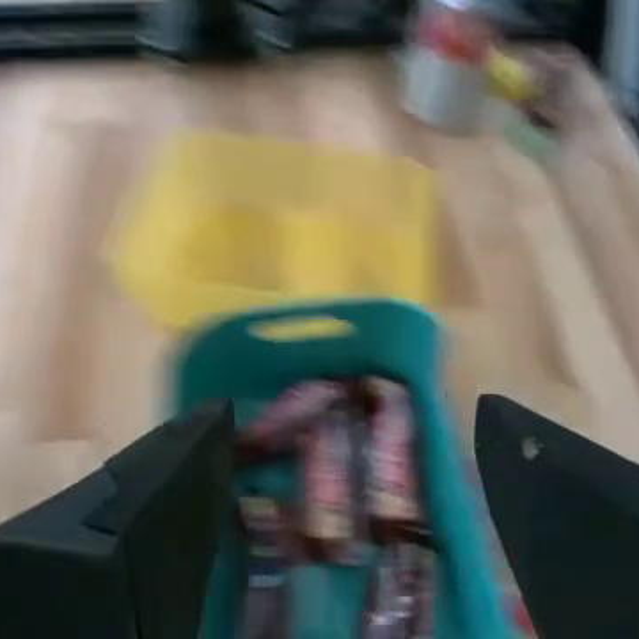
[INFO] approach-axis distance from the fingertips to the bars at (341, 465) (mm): 168
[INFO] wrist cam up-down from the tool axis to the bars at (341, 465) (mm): down 121
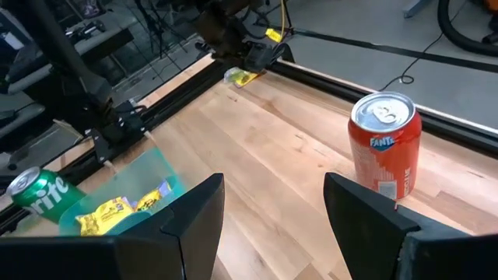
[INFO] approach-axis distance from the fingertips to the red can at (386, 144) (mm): 118
